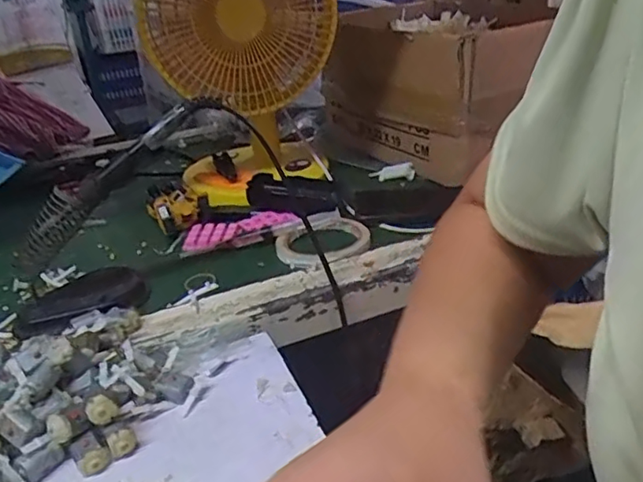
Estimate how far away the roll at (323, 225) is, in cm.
60.3
